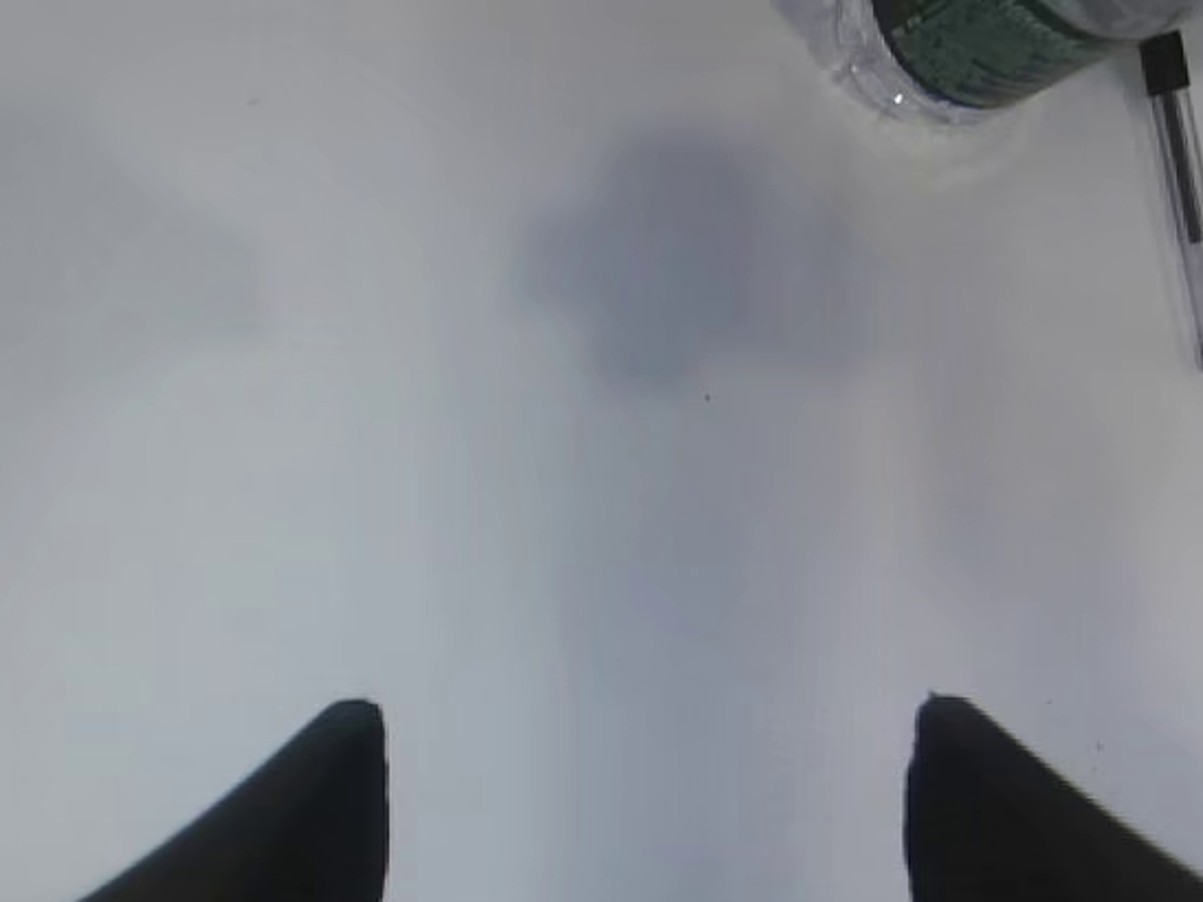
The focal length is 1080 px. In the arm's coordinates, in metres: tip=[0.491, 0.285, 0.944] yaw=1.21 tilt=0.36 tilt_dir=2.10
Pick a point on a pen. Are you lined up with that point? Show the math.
Pen: pixel (1190, 199)
Going straight down, the gripper lands at: (493, 565)
Offset right in the image ≈ 0.210 m
Offset up in the image ≈ 0.105 m
Image right, in the arm's axes = (cos(yaw), sin(yaw)) = (cos(1.21), sin(1.21)) = (0.353, 0.936)
Image up, in the arm's axes = (-sin(yaw), cos(yaw)) = (-0.936, 0.353)
Move = offset right × image right + offset up × image up = 0.210 × (0.353, 0.936) + 0.105 × (-0.936, 0.353) = (-0.024, 0.234) m
New position = tip + move = (0.491, 0.285) + (-0.024, 0.234) = (0.467, 0.519) m
Length of the move = √((-0.024)² + 0.234²) = 0.235 m
Lined up (within 0.02 m)? 0.235 ≥ 0.02, so no
